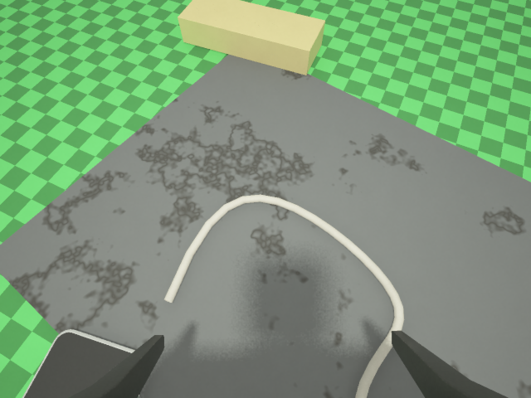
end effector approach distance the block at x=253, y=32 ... 21 centimeters.
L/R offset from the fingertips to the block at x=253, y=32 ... Left 2 centimeters.
